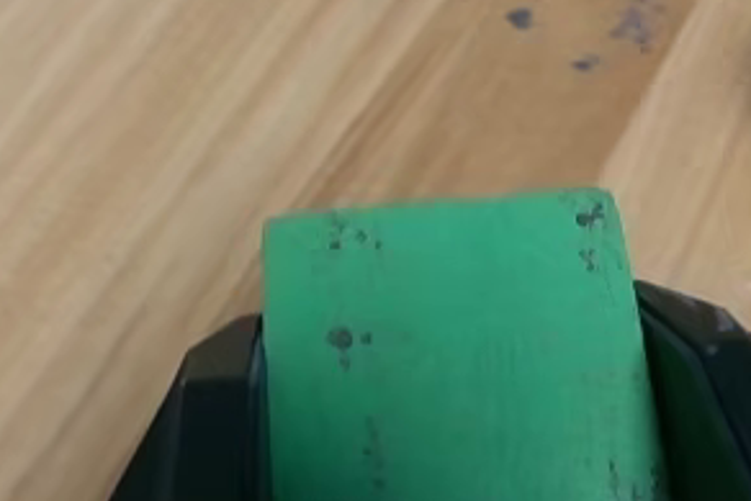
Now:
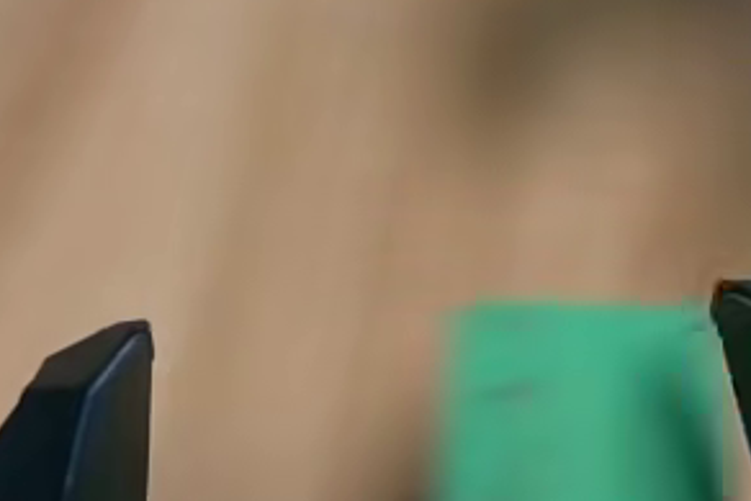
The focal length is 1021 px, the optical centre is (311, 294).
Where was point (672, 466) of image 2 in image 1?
moved
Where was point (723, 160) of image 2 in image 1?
out of view
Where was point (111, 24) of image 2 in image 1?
out of view
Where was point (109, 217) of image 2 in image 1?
out of view
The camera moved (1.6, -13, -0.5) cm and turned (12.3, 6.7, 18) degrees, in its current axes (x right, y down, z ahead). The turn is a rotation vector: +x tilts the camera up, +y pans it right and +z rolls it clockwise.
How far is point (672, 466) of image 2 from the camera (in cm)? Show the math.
Same point in image 1: it moved, so can't triangulate
Estimated depth ≈ 14.7 cm
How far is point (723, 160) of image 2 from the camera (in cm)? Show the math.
Same point in image 1: out of view, so can't triangulate
Estimated depth ≈ 27.1 cm
